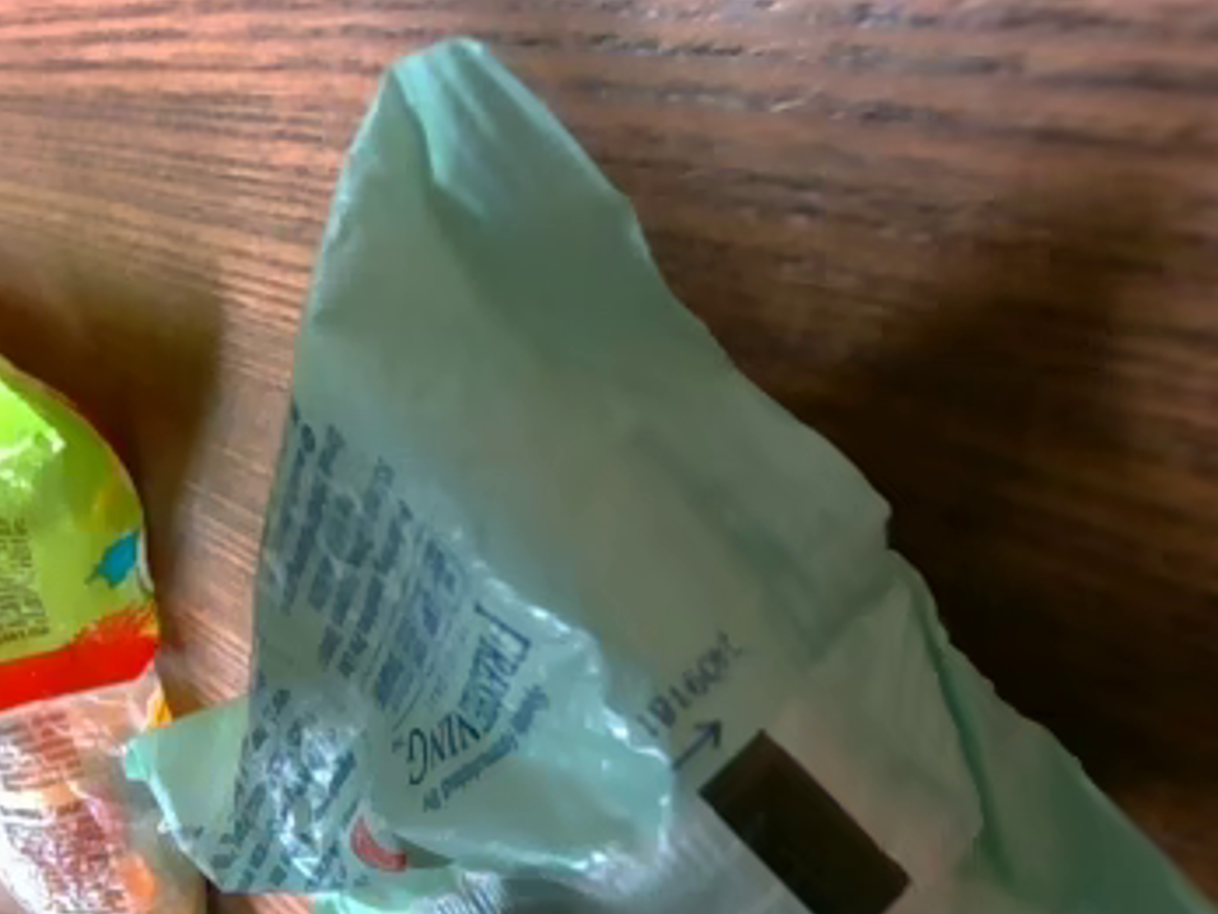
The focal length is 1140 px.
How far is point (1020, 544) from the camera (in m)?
0.078
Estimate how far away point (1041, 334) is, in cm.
7.2
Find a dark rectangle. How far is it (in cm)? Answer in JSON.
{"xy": [806, 835], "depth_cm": 6.6}
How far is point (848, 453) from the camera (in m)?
0.085
